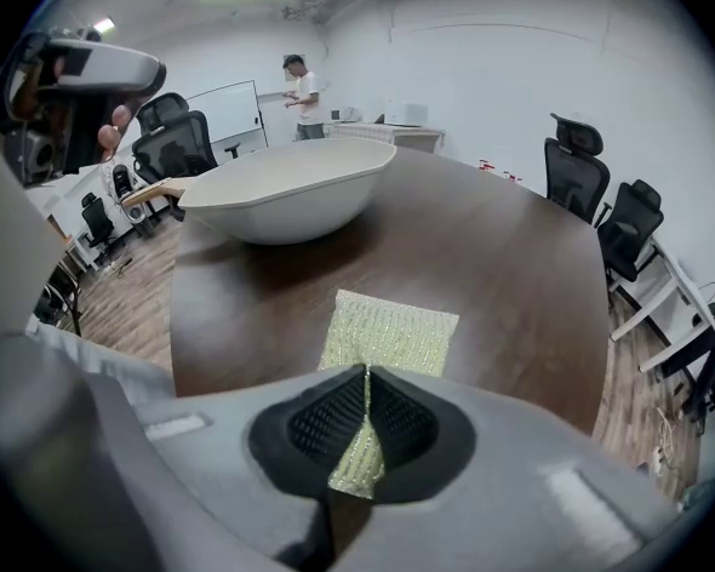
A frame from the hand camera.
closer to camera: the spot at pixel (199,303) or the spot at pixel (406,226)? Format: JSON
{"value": "spot at pixel (199,303)"}

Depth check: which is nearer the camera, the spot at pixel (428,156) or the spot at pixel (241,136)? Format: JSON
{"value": "spot at pixel (428,156)"}

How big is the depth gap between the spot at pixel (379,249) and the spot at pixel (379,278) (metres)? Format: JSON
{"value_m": 0.03}

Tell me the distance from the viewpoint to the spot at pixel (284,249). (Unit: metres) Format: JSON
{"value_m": 0.24}

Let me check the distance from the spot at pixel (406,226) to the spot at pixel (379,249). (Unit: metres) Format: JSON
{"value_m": 0.07}

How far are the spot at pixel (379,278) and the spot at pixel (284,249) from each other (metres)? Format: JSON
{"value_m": 0.14}

